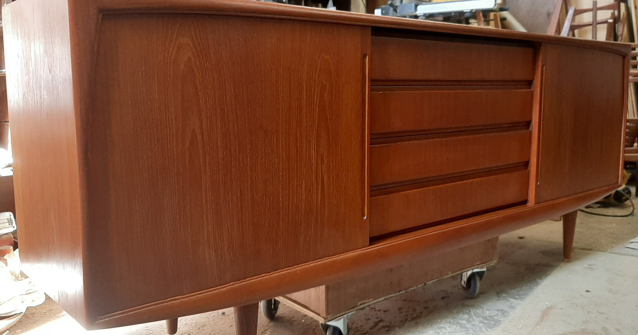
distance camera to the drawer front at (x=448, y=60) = 6.5 ft
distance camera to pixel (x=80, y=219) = 4.7 ft
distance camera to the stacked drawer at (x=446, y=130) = 6.6 ft
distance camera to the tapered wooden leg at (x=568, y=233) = 9.1 ft
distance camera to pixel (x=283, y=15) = 5.2 ft
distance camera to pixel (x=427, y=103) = 6.3 ft
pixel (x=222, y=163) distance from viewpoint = 5.1 ft
